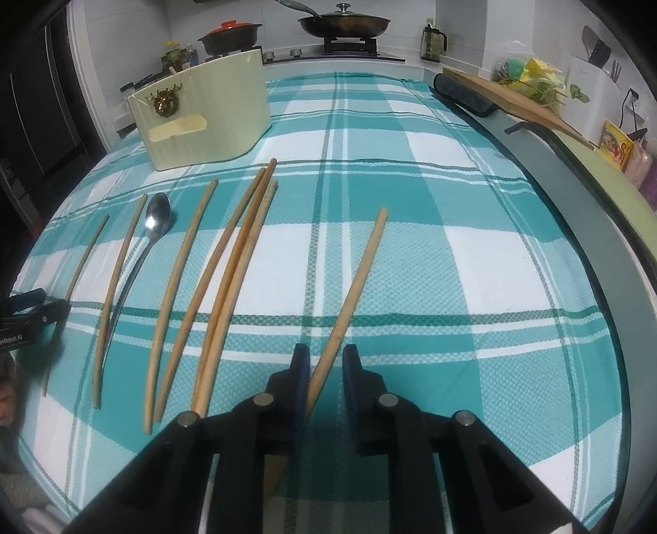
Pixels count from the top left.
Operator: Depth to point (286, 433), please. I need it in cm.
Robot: 6.3 centimetres
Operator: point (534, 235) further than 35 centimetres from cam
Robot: No
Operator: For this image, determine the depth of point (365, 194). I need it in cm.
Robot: 19.8 centimetres
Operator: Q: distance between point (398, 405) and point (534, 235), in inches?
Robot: 8.3 inches
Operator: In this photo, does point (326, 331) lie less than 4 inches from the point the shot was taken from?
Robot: No
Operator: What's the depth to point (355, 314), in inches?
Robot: 5.4 inches
